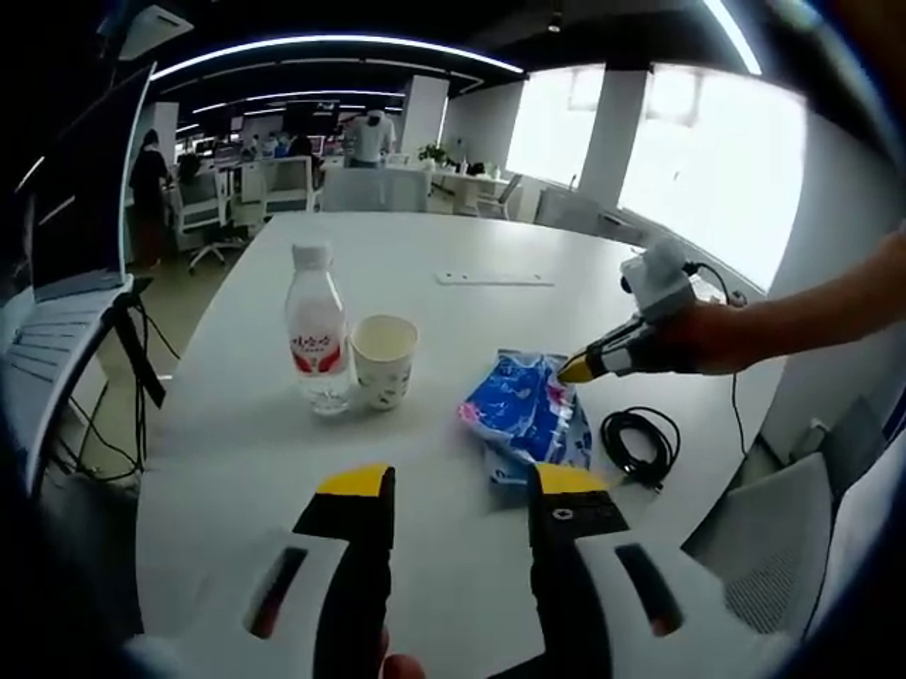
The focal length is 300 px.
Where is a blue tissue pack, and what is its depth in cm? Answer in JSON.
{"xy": [530, 420], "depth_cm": 28.6}
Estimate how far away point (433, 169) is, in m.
3.051
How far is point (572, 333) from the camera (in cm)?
51.4
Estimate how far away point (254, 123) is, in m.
2.500
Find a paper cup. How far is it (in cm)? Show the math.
Pixel: (382, 340)
Edges: (384, 316), (384, 409)
Apparent span = 409 - 316 = 93 px
Actual span ≈ 9.7 cm
Distance = focal length * actual span / apparent span = 300 * 9.7 / 93 = 31.3 cm
